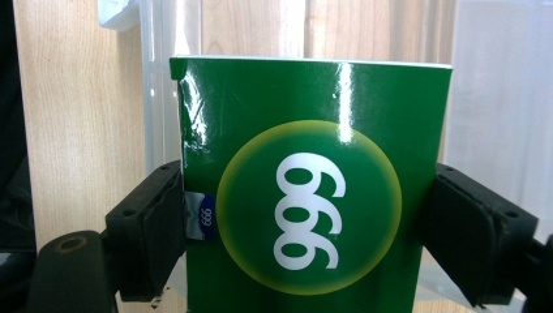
Q: distance camera the surface at <248, 230>
Report lengths in inches.
A: 3.3
Q: Would you say the surface at <524, 129> is behind the glossy green box located at <312, 183>, depth-wise, from the camera's view? Write 1 for yes and 0 for no.
A: 1
Q: Compared to the surface at <112, 240>, how much farther from the lens is the surface at <214, 39>? Report lengths in inches.
A: 5.4
